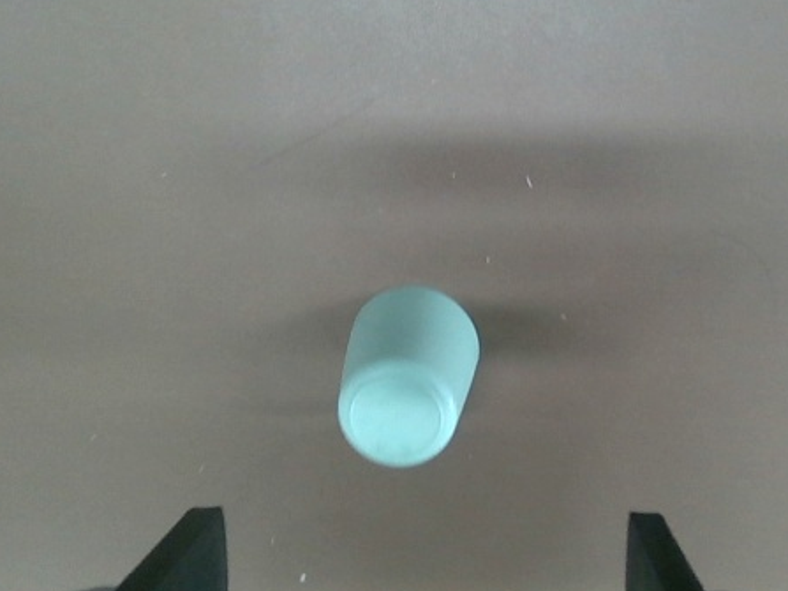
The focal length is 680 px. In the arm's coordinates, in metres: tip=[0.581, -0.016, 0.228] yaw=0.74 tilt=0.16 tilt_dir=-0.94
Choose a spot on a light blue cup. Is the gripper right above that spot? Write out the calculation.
Light blue cup: pixel (413, 339)
Where the gripper would land: (462, 275)
Gap right in the image ≈ -0.022 m
Gap up in the image ≈ -0.015 m
Image right, in the arm's axes = (cos(yaw), sin(yaw)) = (cos(0.74), sin(0.74)) = (0.738, 0.674)
Image up, in the arm's axes = (-sin(yaw), cos(yaw)) = (-0.674, 0.738)
Move = gap right * image right + gap up * image up = -0.022 * (0.738, 0.674) + (-0.015) * (-0.674, 0.738) = (-0.006, -0.026) m
New position = tip + move = (0.581, -0.016) + (-0.006, -0.026) = (0.575, -0.042) m
Length of the move = sqrt((-0.006)^2 + (-0.026)^2) = 0.027 m
Lined up (within 0.02 m)? 0.027 >= 0.02, so no
